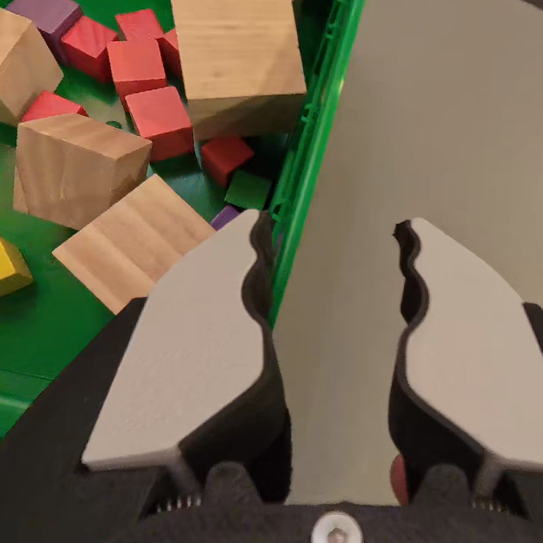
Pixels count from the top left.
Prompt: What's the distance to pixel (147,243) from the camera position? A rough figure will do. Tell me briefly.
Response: Estimated at 18cm.

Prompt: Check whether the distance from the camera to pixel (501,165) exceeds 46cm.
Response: no

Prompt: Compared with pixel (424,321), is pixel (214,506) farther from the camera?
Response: no

